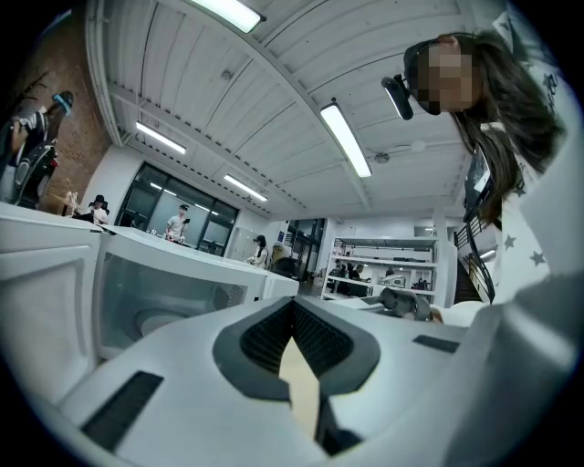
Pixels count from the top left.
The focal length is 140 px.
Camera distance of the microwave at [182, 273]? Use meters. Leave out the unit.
0.20
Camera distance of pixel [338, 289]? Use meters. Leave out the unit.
2.84
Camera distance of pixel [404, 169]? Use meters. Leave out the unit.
1.77
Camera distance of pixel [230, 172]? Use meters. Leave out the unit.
2.99
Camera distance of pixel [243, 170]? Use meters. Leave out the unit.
2.69
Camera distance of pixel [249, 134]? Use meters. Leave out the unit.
1.94
